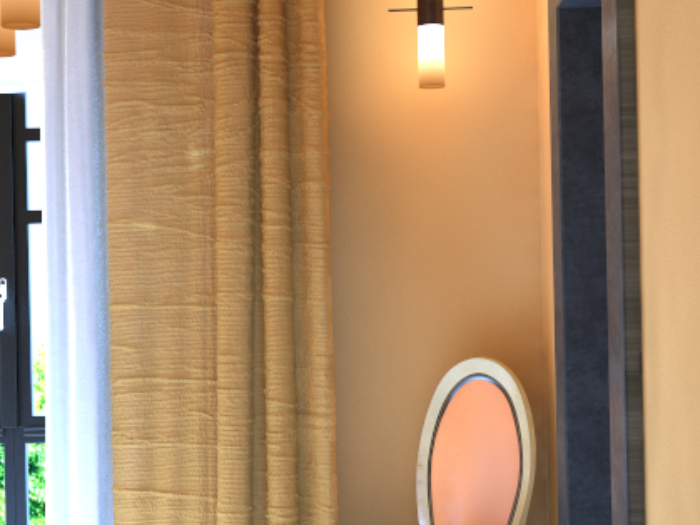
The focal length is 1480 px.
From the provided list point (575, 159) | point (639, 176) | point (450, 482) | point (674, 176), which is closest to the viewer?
point (674, 176)

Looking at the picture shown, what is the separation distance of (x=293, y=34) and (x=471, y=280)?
102cm

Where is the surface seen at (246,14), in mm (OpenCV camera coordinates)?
(-342, -815, 4890)

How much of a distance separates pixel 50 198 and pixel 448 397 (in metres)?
1.50

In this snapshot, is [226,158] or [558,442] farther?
[226,158]

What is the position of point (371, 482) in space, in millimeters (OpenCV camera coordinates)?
(73, 751, 5049)

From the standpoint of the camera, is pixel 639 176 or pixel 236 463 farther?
pixel 236 463

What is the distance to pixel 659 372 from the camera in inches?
117

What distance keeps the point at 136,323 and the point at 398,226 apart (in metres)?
0.95

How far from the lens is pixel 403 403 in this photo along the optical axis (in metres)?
5.06

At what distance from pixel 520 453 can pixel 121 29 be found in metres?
1.92

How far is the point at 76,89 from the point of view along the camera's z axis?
16.3 ft

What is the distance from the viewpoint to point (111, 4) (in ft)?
16.3

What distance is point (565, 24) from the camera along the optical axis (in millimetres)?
4267

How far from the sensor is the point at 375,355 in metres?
5.06

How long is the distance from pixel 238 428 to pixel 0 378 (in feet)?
3.38

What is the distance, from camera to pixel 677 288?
278cm

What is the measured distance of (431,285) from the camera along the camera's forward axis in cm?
507

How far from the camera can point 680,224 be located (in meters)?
2.74

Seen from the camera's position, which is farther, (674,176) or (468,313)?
(468,313)

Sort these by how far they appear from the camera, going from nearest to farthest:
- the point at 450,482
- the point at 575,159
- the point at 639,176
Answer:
the point at 639,176 < the point at 575,159 < the point at 450,482

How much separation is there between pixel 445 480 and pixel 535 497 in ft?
1.25

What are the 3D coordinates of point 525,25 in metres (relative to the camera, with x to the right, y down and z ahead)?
(0.59, -0.80, 5.08)
